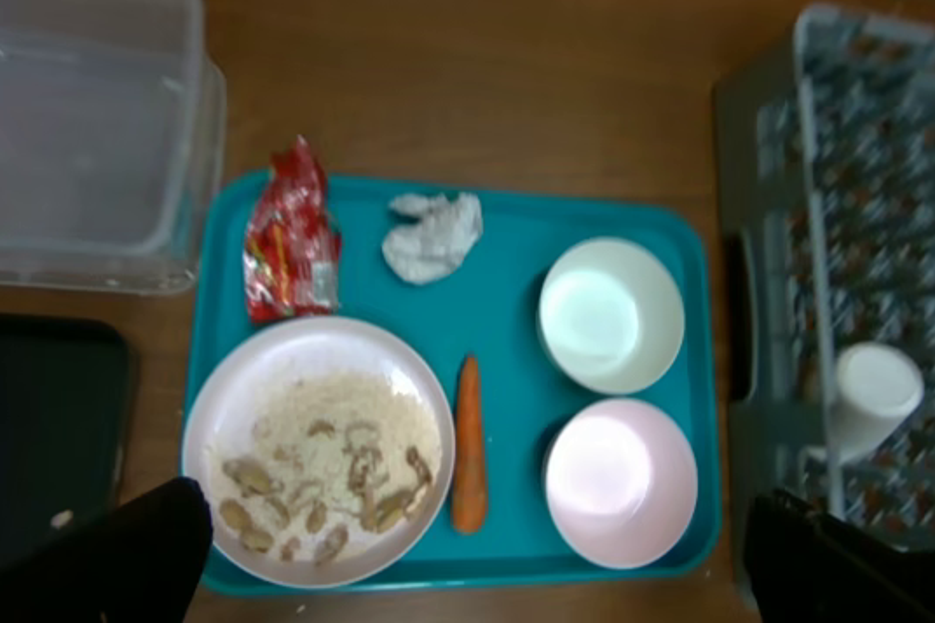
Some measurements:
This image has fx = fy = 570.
The black tray at (7, 430) has a depth from the camera of 0.373 meters.
The distance from the camera to the white cup at (874, 395) is 0.396 meters.
In camera coordinates, the red wrapper at (293, 234) has a depth of 0.414 meters.
A grasp on the white cup at (874, 395) requires a jaw opening of about 0.058 meters.
The Euclidean distance from the white cup at (874, 395) to the red wrapper at (293, 234) measures 0.430 meters.
